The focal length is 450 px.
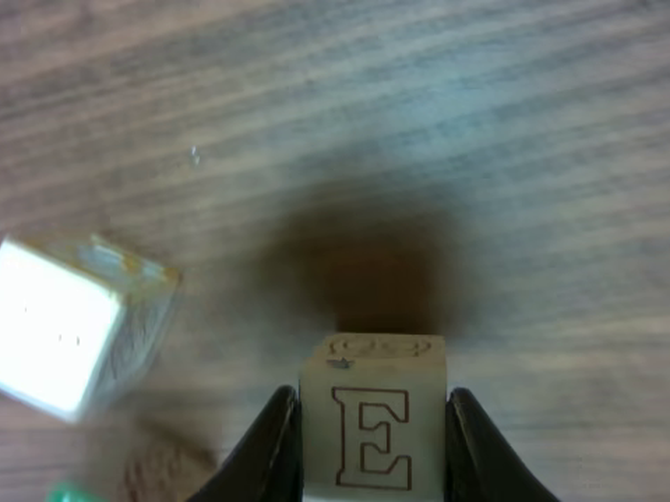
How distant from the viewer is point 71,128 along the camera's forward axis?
0.427 feet

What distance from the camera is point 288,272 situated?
12.6cm

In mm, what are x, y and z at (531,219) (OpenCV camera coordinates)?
(52, -8, 116)

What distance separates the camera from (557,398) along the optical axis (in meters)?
0.120

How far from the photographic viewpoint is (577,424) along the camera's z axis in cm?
12.0

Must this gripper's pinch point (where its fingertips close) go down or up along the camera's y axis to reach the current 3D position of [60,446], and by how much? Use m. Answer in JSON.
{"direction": "down", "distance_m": 0.024}

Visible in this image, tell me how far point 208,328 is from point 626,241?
11.6cm

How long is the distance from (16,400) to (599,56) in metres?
0.189

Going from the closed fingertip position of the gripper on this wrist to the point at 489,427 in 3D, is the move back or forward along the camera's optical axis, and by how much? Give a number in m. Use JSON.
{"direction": "back", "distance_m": 0.022}

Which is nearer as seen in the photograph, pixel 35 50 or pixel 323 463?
pixel 323 463

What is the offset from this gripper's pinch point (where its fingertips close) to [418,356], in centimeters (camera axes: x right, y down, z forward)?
(0.9, -1.3, -0.2)

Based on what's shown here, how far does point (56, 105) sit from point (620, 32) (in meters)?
0.151

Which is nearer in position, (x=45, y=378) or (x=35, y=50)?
(x=45, y=378)

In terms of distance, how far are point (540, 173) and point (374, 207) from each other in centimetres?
4.5

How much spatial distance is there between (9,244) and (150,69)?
56 millimetres

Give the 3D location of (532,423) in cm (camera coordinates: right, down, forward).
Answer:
(5.5, 4.8, 12.2)

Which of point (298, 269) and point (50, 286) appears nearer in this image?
point (50, 286)

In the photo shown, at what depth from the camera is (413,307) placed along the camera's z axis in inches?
4.83

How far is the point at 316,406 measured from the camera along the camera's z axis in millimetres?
86

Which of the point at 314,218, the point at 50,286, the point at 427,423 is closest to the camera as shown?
the point at 427,423

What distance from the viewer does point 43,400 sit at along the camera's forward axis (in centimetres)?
10.6

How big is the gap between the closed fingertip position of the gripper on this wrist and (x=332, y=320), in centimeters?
3.6

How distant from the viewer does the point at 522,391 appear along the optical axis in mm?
121

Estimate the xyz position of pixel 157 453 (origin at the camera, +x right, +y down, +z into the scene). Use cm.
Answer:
(-5.2, 5.9, 13.7)

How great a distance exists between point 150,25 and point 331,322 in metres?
0.094

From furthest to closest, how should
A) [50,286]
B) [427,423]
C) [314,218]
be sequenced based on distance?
[314,218] → [50,286] → [427,423]

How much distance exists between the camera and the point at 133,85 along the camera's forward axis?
0.127 m
